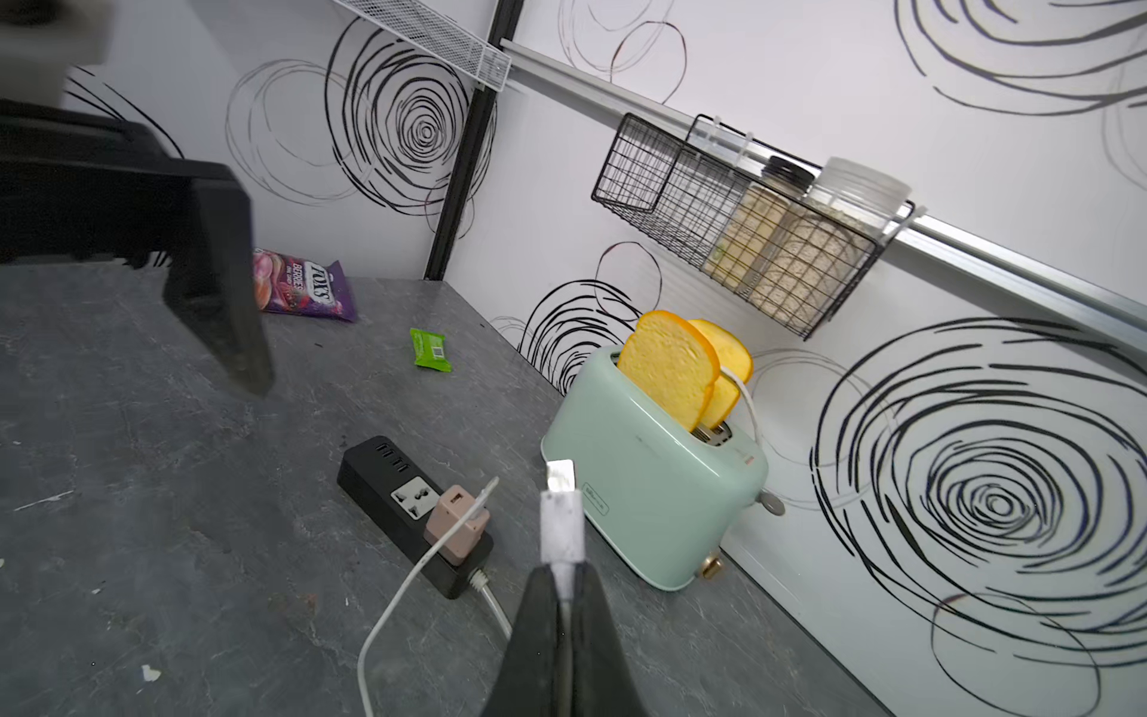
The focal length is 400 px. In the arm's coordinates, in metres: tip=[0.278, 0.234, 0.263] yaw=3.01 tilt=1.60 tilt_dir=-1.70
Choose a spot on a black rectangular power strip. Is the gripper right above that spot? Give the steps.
Black rectangular power strip: pixel (397, 490)
Where the gripper would land: (565, 585)
Gap right in the picture ≈ -0.077 m
Gap up in the picture ≈ 0.216 m
Picture right, in the arm's axes = (cos(yaw), sin(yaw)) = (cos(3.01), sin(3.01)) = (-0.991, 0.131)
Picture up, in the arm's axes = (-sin(yaw), cos(yaw)) = (-0.131, -0.991)
Move = gap right * picture right + gap up * picture up = -0.077 * (-0.991, 0.131) + 0.216 * (-0.131, -0.991) = (0.048, -0.224) m
New position = tip + move = (0.278, 0.234) + (0.048, -0.224) = (0.326, 0.010) m
Distance to move = sqrt(0.048^2 + (-0.224)^2) = 0.229 m
Lined up (within 0.02 m)? 0.229 >= 0.02, so no
